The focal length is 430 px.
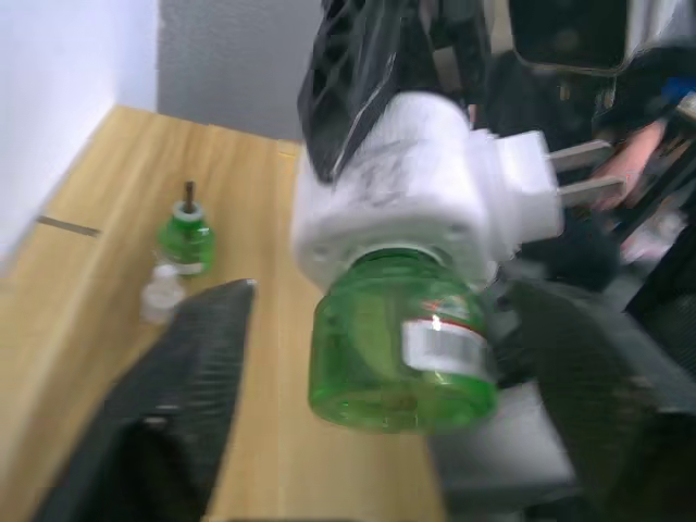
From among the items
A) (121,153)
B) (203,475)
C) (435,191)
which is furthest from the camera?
(121,153)

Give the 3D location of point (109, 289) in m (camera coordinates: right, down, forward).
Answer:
(-0.173, 0.021, 0.303)

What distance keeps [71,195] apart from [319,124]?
0.34 meters

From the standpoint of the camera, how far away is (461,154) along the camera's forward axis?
0.350 ft

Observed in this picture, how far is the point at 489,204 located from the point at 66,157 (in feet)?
1.27

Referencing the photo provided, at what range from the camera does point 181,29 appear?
0.63 m

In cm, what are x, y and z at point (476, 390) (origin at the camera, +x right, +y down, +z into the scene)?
(2.5, 2.6, 8.7)

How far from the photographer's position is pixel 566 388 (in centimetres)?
7.7

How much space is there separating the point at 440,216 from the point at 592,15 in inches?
3.92

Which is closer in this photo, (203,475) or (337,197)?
(203,475)

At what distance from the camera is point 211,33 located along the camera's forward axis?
64.2cm

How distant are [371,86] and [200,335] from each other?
0.07 m

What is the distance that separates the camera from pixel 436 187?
0.10 metres

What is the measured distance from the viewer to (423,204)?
0.309 ft

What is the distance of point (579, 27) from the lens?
0.14 m

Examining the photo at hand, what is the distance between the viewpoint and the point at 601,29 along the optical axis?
136mm

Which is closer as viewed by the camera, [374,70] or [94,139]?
[374,70]

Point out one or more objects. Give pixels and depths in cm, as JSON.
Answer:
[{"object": "mosquito repellent heater", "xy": [405, 189], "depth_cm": 9.6}]
